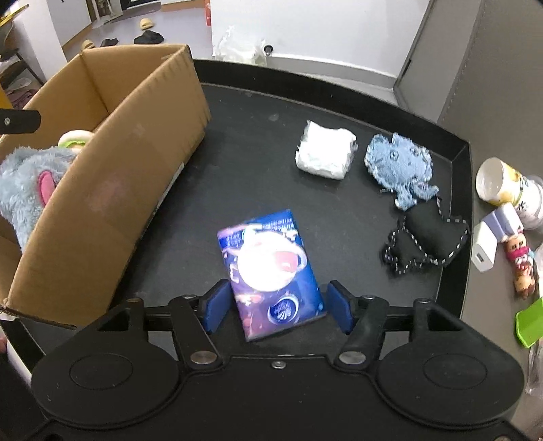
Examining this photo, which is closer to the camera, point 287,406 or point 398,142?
point 287,406

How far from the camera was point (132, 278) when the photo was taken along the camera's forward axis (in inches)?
6.34

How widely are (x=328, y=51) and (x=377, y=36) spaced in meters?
0.246

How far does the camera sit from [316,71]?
1.015m

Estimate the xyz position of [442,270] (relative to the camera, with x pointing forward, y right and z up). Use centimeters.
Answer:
(16.7, 13.0, -3.6)

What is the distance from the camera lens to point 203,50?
3.577 ft

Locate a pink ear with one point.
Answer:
[47, 187]

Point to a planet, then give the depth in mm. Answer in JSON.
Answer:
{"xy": [272, 268], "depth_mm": 134}

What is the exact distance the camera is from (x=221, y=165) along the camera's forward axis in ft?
0.663

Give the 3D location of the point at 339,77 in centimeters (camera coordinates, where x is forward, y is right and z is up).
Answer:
(103.5, 29.4, 70.3)

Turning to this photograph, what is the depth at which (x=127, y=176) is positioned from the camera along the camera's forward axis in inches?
5.22

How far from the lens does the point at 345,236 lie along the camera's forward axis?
179 mm

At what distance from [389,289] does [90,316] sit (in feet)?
0.680

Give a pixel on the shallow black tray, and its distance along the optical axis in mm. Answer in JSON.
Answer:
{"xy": [339, 102], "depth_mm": 216}

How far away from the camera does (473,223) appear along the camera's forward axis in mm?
148

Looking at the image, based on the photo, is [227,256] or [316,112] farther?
[316,112]

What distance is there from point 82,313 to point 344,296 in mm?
156

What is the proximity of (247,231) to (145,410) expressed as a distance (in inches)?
4.45

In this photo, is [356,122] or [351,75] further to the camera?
[351,75]

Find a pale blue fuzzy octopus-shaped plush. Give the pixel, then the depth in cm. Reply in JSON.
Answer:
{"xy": [400, 166], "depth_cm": 18.3}

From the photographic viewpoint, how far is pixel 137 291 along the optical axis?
0.157 m
